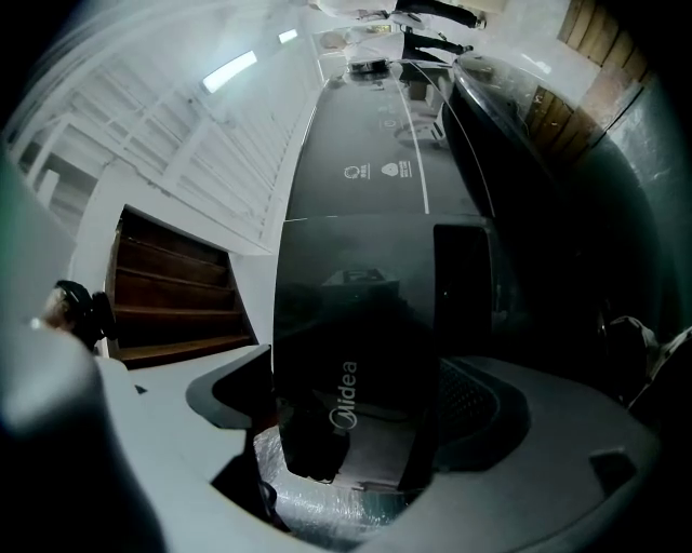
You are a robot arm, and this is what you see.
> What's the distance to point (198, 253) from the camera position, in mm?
1364 mm
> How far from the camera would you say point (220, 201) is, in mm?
1613 mm
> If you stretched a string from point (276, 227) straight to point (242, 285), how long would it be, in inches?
51 in
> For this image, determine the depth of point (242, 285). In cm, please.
165 cm
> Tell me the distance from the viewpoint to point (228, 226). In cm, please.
158 cm
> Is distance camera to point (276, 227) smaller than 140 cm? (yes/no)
No
